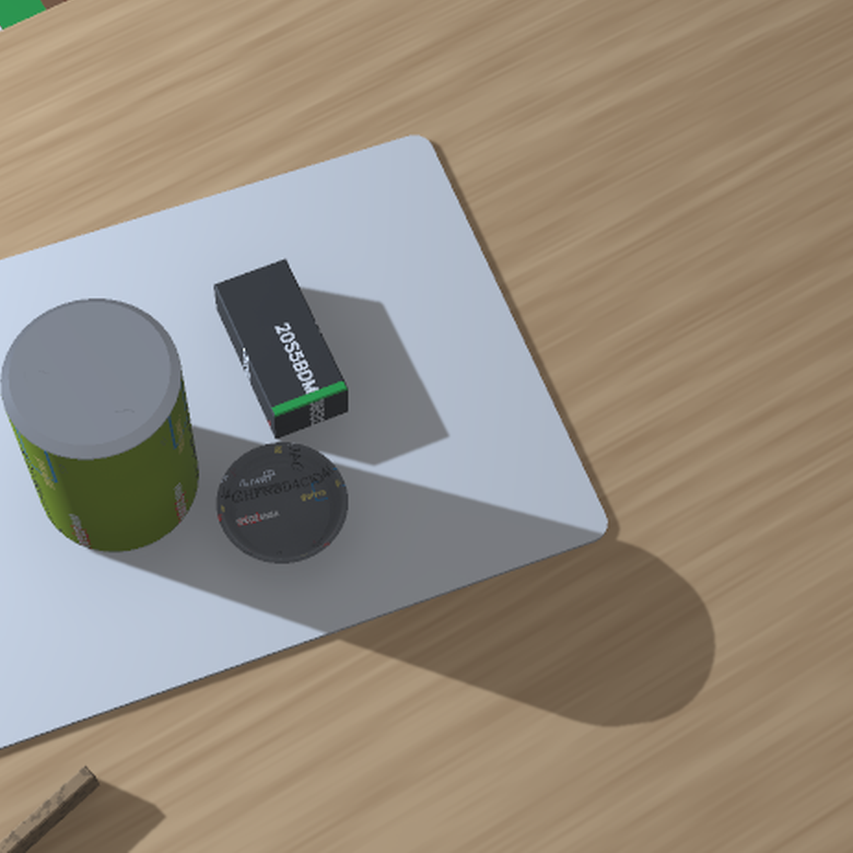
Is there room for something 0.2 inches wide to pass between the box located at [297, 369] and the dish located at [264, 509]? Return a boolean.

True

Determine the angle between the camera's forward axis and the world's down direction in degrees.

26

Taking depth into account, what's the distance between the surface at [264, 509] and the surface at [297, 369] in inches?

2.6

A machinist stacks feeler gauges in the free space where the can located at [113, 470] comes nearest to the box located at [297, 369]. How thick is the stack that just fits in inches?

1.5

